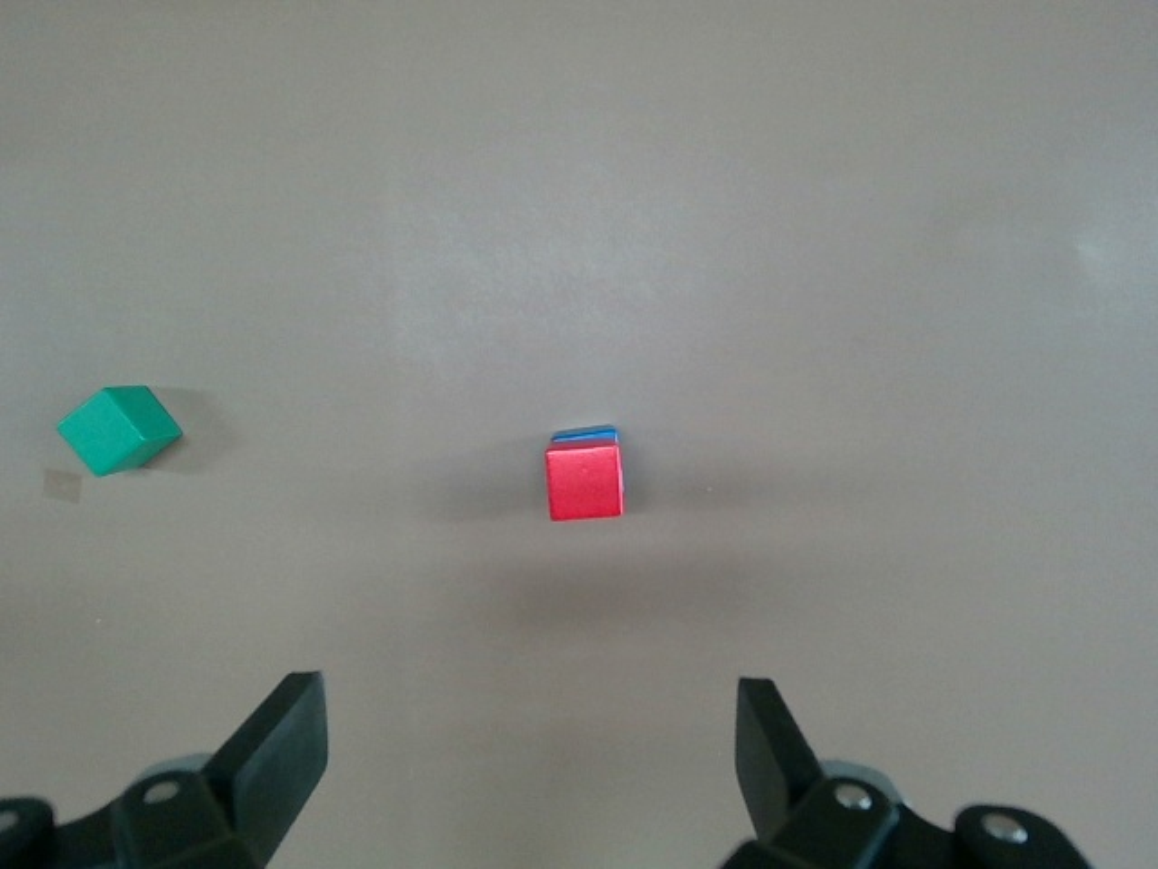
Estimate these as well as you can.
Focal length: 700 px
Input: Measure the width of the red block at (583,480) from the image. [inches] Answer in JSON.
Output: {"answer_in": 1.9}
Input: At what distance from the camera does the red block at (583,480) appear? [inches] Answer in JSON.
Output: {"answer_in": 18.4}
